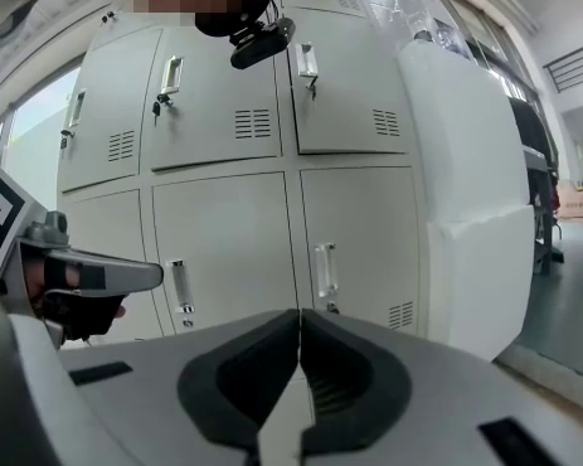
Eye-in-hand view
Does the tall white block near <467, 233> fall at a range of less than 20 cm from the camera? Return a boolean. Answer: false
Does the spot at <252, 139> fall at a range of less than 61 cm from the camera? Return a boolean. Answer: true
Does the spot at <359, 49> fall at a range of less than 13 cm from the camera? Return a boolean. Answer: false
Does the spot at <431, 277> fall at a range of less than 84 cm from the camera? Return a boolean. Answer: true
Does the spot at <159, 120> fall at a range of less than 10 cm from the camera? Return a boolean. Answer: false
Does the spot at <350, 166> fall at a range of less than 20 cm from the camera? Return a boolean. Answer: false
